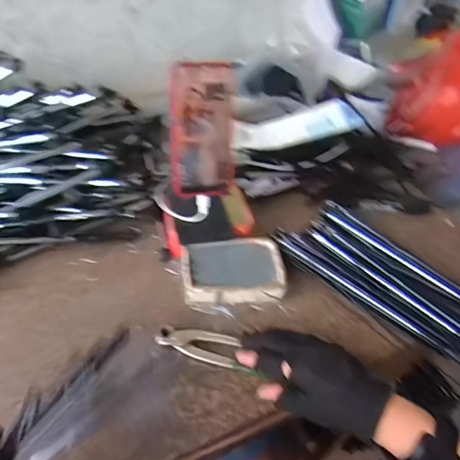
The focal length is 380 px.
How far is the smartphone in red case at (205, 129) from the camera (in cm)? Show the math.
Endpoints: (201, 61), (201, 194)
True size ≈ 16.9 cm
Size in pixels = 194 − 61 = 133 px
Depth = focal length × true size ÷ size in pixels = 380 × 16.9 ÷ 133 = 48.3 cm
